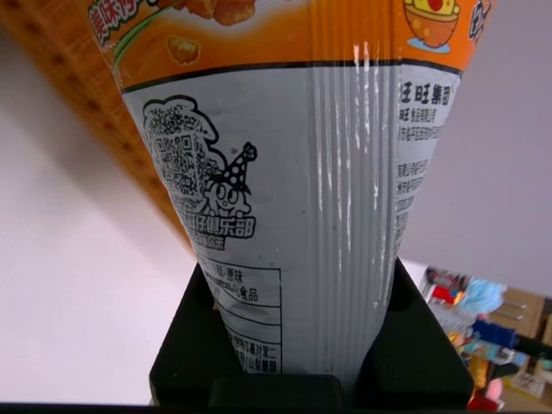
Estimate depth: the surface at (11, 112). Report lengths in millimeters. 219 millimeters
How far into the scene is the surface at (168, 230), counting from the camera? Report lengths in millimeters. 319 millimeters
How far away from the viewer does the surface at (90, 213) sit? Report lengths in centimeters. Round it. 26 centimeters
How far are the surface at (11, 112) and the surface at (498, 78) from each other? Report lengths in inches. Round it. 15 inches
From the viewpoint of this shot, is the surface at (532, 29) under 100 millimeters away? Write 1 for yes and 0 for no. 0
